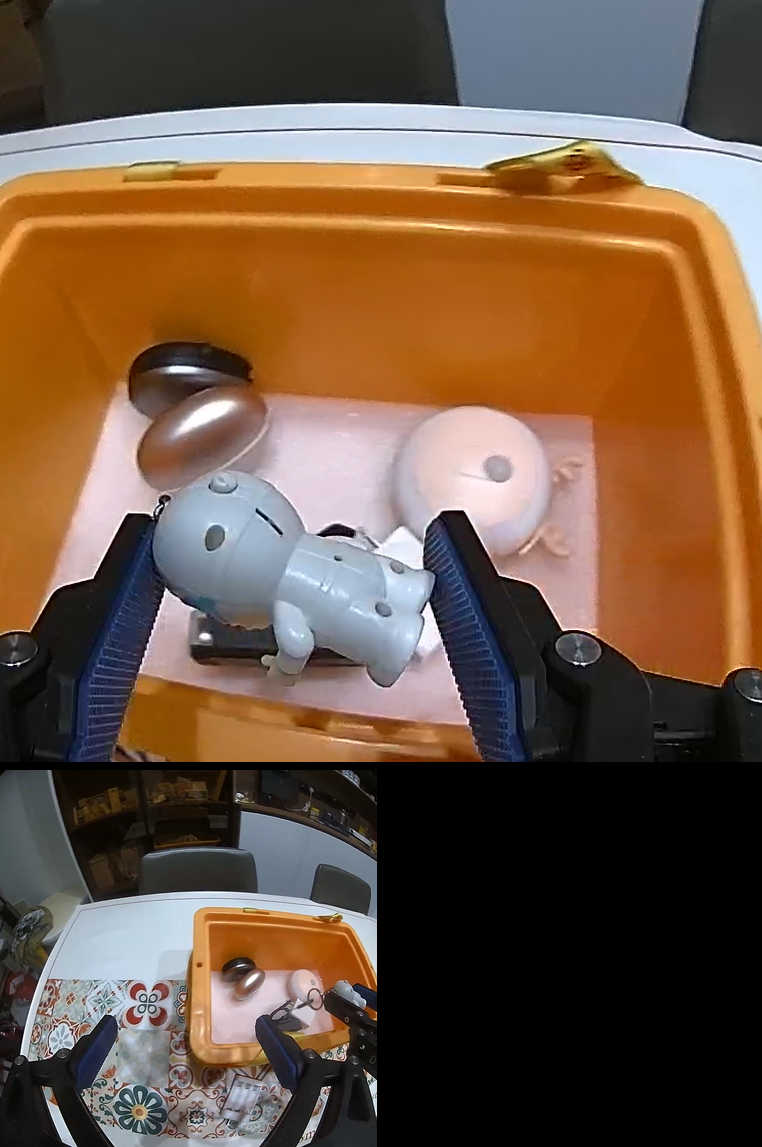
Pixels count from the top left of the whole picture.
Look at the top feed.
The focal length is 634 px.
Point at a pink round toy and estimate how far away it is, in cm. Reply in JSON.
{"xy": [474, 474], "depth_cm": 25.2}
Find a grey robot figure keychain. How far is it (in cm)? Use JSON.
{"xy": [285, 576], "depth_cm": 10.3}
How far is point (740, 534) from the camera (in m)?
0.137
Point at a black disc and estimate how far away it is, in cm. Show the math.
Location: (183, 371)
Opposite edges: (128, 390), (234, 353)
Span in pixels = sqrt((234 - 128)**2 + (390 - 353)**2) = 112 px
Real span ~ 5.4 cm
Depth = focal length * real span / span in pixels = 634 * 5.4 / 112 = 30.6 cm
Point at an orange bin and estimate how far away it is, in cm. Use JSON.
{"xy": [725, 320], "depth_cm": 16.4}
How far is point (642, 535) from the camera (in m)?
0.207
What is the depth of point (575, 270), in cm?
21.6
